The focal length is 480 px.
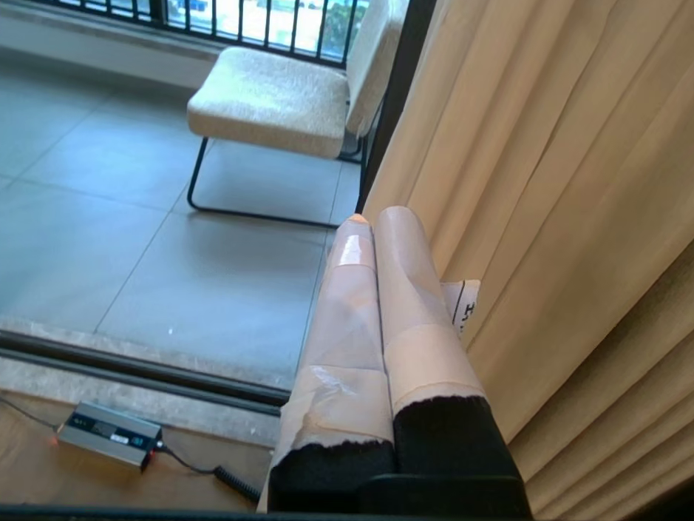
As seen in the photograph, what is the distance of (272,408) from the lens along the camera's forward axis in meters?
1.253

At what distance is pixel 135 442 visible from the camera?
1.098 metres

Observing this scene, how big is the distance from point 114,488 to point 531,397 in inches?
38.14

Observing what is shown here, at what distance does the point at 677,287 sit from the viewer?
460 millimetres

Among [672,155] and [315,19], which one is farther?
[315,19]

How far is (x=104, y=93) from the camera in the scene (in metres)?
2.181

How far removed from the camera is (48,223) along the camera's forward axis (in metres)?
1.612

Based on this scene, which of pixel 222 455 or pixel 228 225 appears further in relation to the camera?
pixel 228 225

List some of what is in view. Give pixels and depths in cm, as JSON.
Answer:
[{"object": "small grey power box", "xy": [107, 434], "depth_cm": 109.3}, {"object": "curtains", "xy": [599, 216], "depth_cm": 45.3}]

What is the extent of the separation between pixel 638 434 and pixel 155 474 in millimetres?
1010

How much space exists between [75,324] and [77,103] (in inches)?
48.15

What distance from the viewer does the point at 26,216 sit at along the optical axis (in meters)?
1.612

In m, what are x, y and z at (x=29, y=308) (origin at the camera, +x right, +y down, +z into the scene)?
(-0.945, 0.142, 1.372)

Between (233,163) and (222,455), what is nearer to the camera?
(222,455)

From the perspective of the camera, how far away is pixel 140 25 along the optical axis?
220.8cm

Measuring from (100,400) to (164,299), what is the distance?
0.386 m

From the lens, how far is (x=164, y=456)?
1.131m

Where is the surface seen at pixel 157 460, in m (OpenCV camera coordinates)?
(-0.457, 0.482, 1.123)
